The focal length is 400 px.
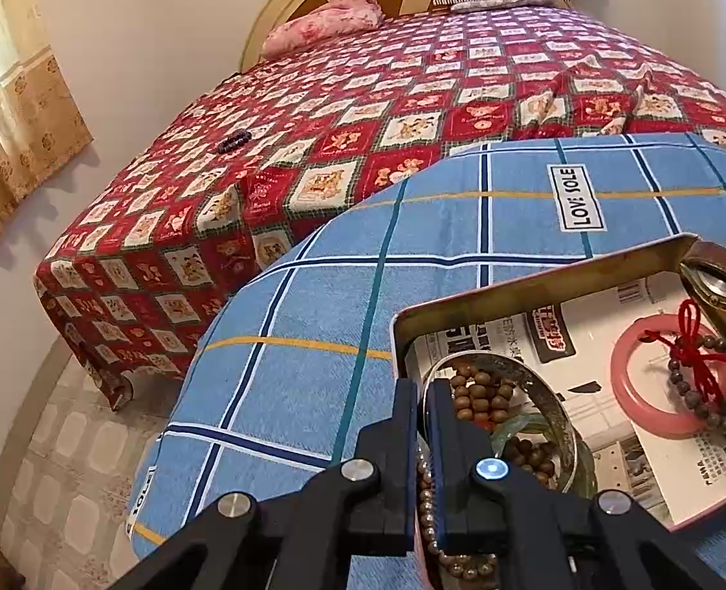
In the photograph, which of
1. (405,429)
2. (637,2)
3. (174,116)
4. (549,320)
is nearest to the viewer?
(405,429)

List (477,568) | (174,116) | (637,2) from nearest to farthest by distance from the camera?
(477,568) < (637,2) < (174,116)

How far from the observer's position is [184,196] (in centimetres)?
62.0

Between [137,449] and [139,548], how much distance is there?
1082 millimetres

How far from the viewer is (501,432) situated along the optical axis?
162mm

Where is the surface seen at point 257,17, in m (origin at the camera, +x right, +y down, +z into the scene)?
(-0.698, -1.653, 1.920)

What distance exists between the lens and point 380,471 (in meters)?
0.080

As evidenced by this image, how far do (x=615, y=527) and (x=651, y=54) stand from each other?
1045 millimetres

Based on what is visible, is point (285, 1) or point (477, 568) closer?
point (477, 568)

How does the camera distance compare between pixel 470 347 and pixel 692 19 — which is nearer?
pixel 470 347

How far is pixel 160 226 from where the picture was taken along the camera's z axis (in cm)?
58.0

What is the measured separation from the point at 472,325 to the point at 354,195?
0.268 meters

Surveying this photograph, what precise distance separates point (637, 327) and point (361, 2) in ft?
6.909

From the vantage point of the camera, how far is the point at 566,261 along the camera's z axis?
0.254 metres

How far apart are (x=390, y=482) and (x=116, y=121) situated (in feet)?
8.055

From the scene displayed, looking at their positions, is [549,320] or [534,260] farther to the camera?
[534,260]

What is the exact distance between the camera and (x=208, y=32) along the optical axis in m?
2.018

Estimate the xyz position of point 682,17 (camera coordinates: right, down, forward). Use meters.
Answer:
(1.682, -1.546, 1.231)

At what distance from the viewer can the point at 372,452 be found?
0.284 ft

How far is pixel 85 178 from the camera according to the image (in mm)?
1653

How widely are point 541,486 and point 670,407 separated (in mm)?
160

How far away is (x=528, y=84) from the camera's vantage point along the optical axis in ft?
1.669

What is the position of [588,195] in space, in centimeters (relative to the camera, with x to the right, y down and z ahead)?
(19.0, -8.6, 29.2)
